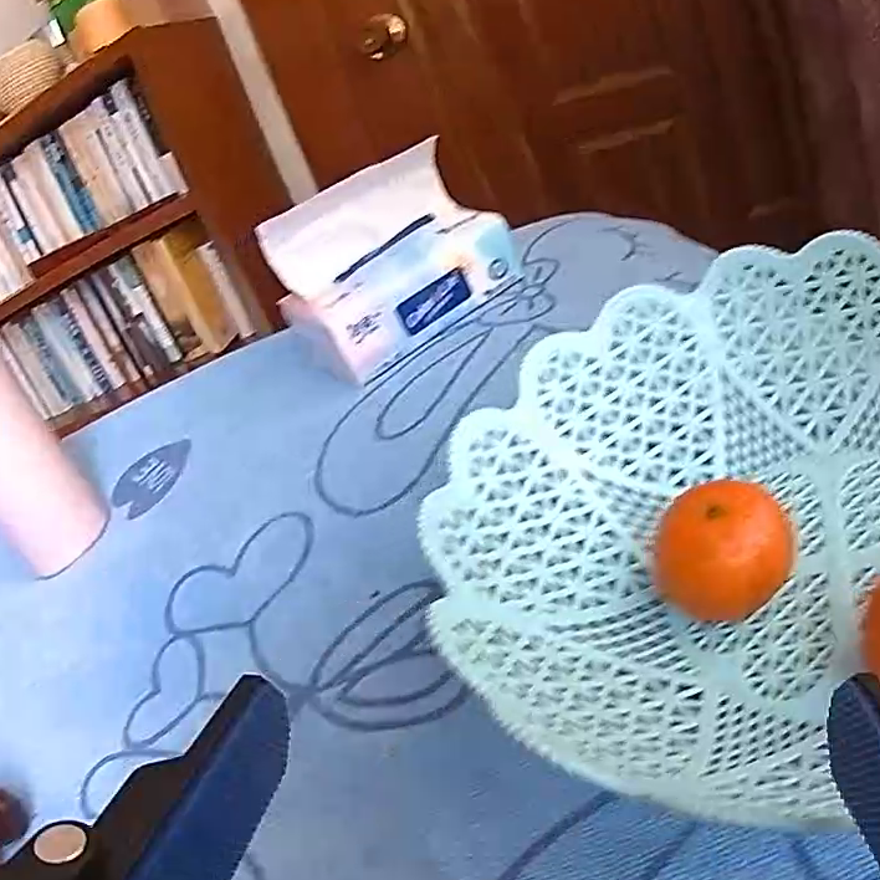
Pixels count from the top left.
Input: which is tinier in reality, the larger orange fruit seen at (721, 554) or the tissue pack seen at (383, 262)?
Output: larger orange fruit
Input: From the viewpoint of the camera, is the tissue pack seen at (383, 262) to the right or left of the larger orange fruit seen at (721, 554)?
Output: left
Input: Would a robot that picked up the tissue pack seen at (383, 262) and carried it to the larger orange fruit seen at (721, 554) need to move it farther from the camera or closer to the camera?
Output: closer
